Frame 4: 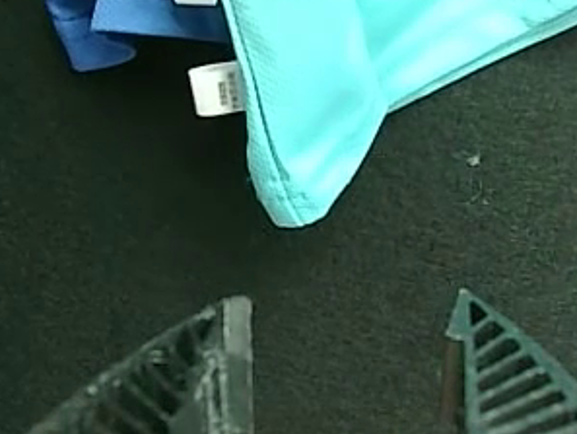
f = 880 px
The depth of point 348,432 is 28.0cm.
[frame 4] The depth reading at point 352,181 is 26.2cm.
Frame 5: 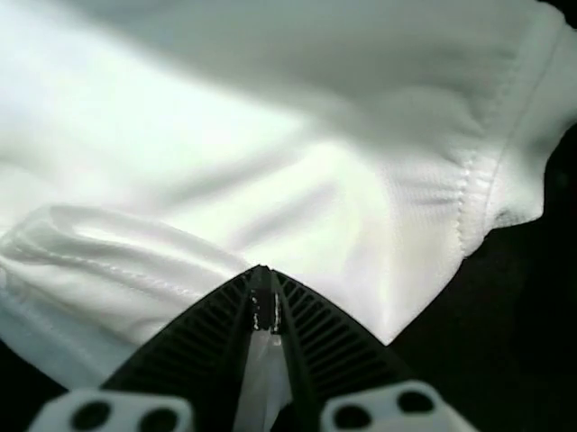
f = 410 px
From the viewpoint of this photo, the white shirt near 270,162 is 14.9cm away.
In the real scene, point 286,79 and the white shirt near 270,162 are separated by 3.0cm, point to point.
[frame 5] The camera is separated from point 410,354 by 16.9cm.
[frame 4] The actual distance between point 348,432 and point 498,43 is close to 12.9cm.
